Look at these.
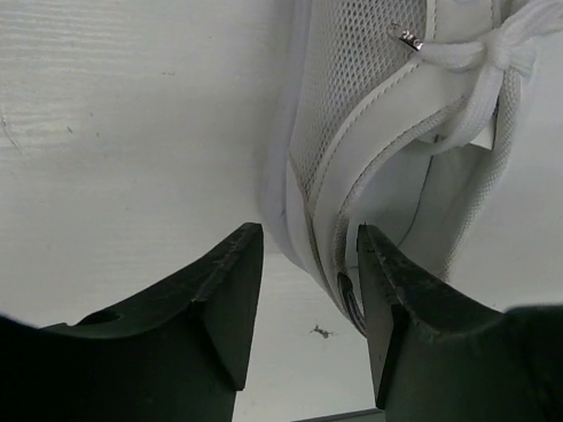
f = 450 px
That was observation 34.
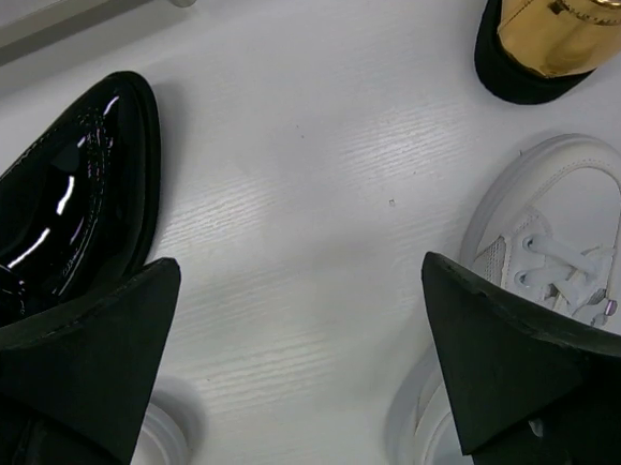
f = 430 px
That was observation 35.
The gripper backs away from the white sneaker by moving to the left.
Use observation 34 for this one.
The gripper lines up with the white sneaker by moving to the right.
